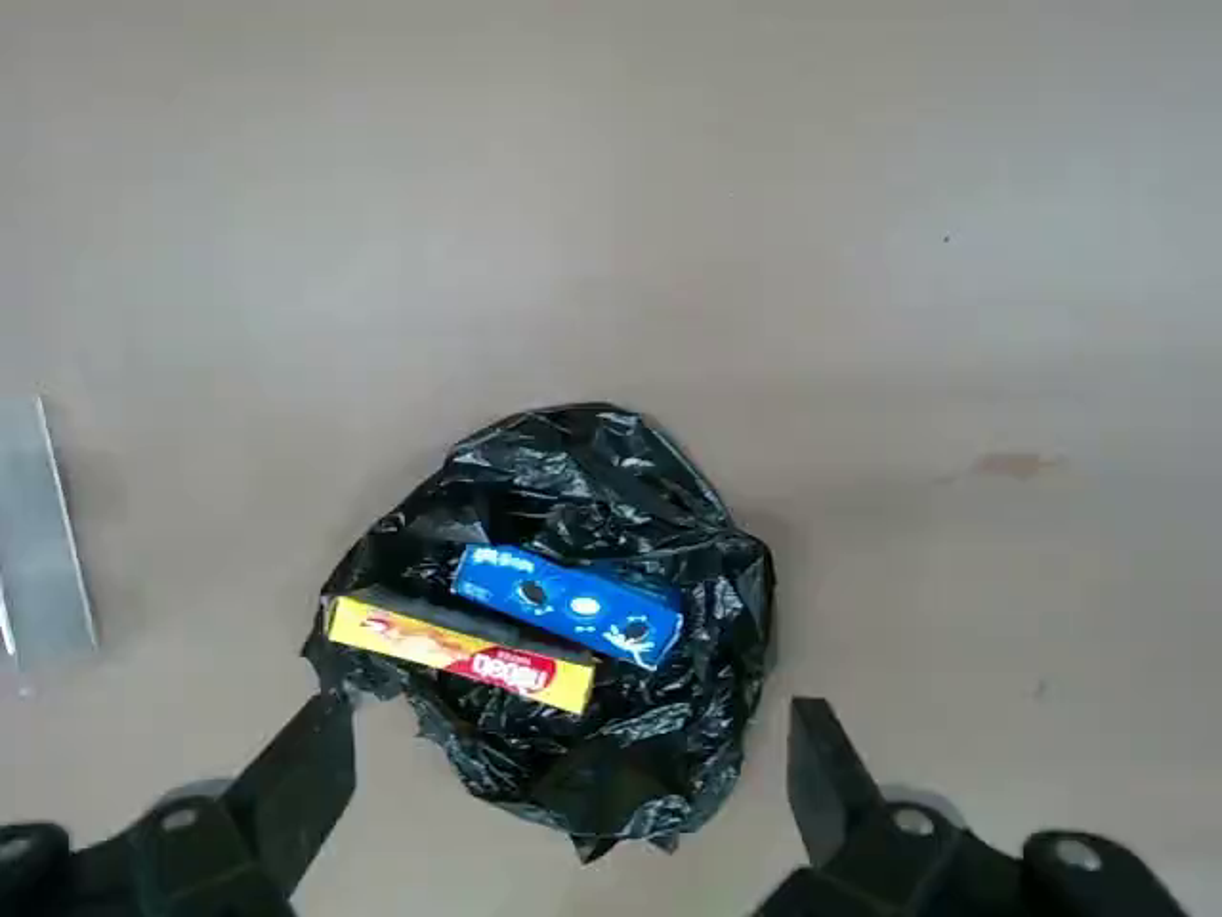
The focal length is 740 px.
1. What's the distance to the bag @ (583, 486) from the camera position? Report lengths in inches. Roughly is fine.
Estimated at 21 in.
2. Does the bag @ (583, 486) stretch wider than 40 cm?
no
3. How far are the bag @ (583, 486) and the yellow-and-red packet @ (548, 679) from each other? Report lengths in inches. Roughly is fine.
I'd say 6 in.
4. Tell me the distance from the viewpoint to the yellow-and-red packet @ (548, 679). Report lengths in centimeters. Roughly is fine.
About 56 cm.
